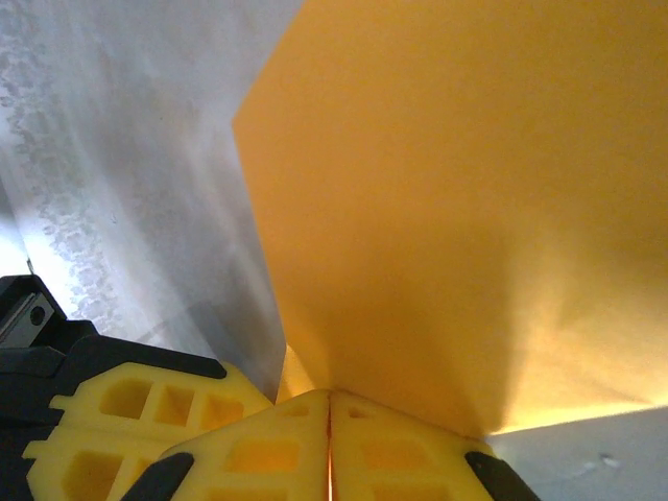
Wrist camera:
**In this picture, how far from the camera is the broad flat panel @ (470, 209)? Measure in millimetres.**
The broad flat panel @ (470, 209) sits about 55 mm away.

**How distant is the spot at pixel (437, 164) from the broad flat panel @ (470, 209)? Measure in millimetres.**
It's about 8 mm.

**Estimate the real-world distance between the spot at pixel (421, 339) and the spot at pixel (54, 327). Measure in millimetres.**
Around 129 mm.

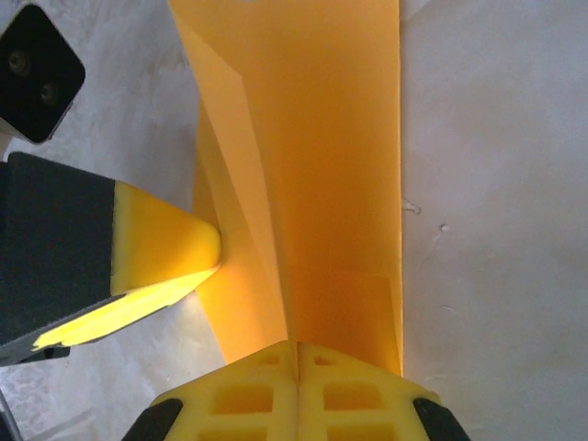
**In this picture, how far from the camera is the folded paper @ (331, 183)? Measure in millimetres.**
The folded paper @ (331, 183) sits about 101 mm away.

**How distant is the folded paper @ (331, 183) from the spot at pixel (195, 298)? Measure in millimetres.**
It's about 79 mm.

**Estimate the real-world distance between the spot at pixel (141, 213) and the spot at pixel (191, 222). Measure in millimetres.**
Around 17 mm.

